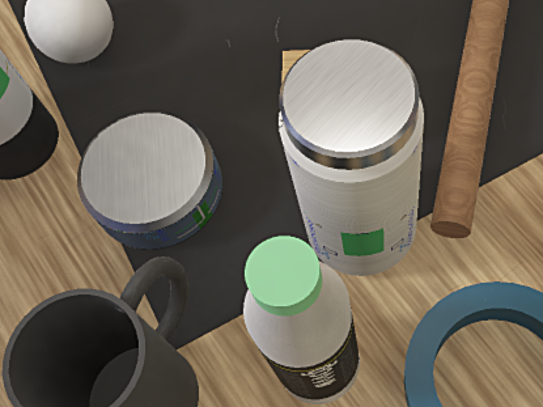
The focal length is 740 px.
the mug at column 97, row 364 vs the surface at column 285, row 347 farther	the mug at column 97, row 364
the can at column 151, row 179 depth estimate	0.465 m
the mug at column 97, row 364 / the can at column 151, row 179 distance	0.113 m
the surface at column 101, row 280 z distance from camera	0.482 m
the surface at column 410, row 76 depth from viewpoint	0.334 m
